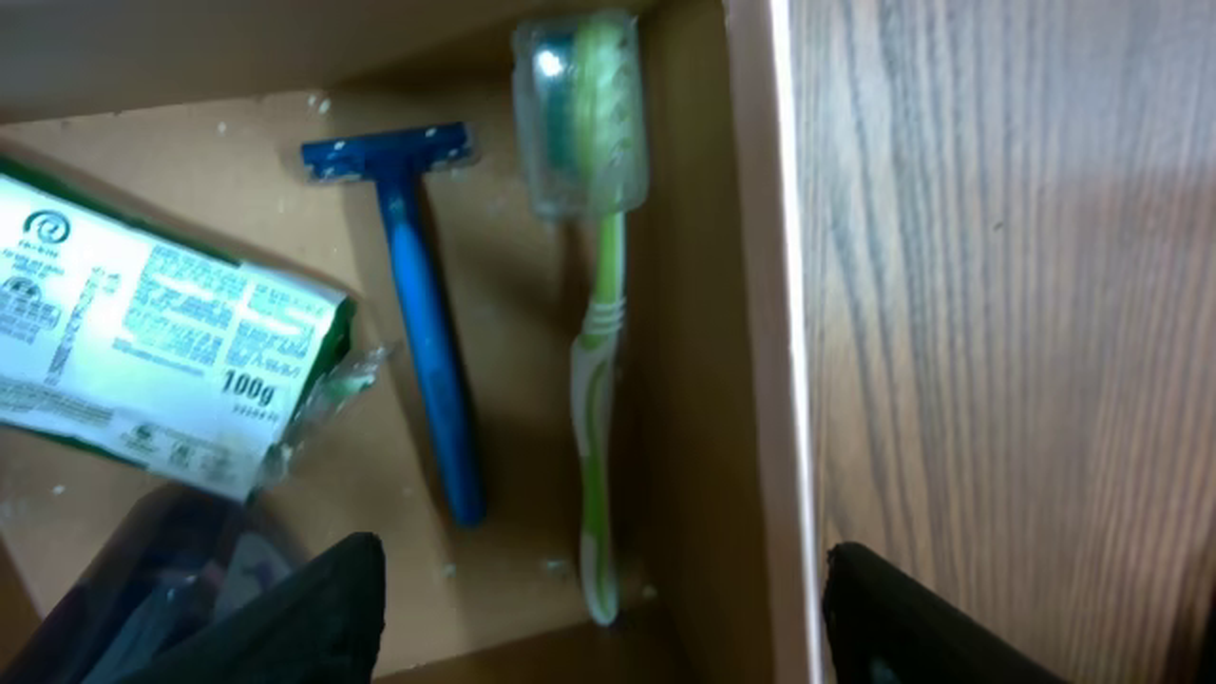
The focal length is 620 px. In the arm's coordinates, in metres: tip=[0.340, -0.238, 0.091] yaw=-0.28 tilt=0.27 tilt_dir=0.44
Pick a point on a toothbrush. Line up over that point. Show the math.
Toothbrush: at (576, 54)
Where the gripper would land: (543, 366)
Gap right in the image ≈ 0.002 m
Gap up in the image ≈ 0.077 m
Image right, in the arm's axes = (cos(yaw), sin(yaw)) = (cos(-0.28), sin(-0.28)) = (0.961, -0.276)
Image up, in the arm's axes = (-sin(yaw), cos(yaw)) = (0.276, 0.961)
Move = gap right * image right + gap up * image up = 0.002 * (0.961, -0.276) + 0.077 * (0.276, 0.961) = (0.023, 0.073) m
Goal = tip + move = (0.340, -0.238) + (0.023, 0.073) = (0.363, -0.165) m
Distance to move = sqrt(0.023^2 + 0.073^2) = 0.077 m
Lined up before the move (within 0.02 m)? 0.077 >= 0.02, so no
